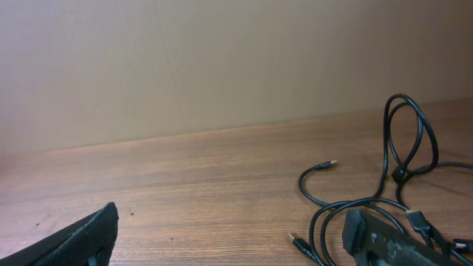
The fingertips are 0.188 metres off the table.
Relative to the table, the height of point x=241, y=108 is 0.050 metres.
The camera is 0.259 metres above the table.
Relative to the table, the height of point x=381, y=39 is 0.165 metres.
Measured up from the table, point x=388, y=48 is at 0.142 metres.
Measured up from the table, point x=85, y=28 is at 0.299 metres.
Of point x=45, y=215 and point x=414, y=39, point x=45, y=215 is lower.
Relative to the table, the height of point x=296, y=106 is 0.035 metres.
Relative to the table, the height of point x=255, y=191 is 0.000 metres.
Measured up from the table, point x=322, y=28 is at 0.208 metres.
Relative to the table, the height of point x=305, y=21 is 0.229 metres.
